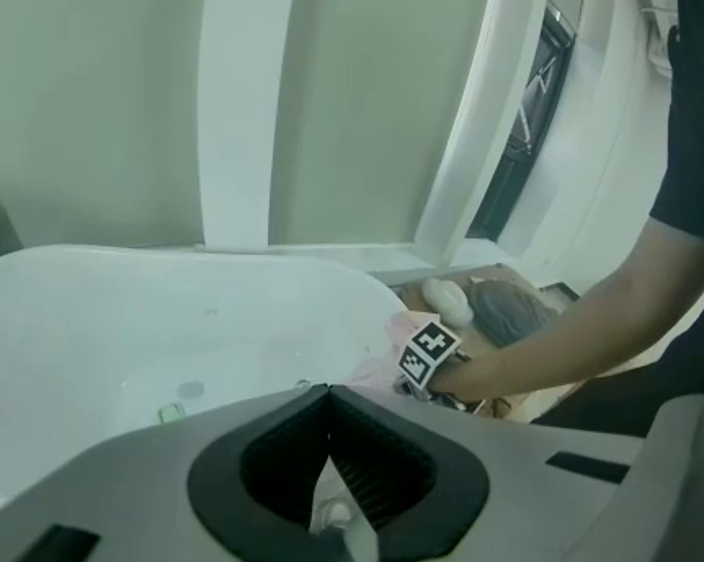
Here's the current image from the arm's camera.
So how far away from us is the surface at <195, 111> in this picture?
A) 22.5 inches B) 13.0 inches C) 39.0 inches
A

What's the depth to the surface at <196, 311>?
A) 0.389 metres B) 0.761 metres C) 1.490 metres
B

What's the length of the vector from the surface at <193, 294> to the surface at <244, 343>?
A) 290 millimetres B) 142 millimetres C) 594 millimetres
A

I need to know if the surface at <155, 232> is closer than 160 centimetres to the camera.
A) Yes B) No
A

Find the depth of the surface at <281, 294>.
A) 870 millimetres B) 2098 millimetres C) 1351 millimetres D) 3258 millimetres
A

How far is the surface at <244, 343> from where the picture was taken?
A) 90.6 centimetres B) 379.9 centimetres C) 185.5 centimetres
A

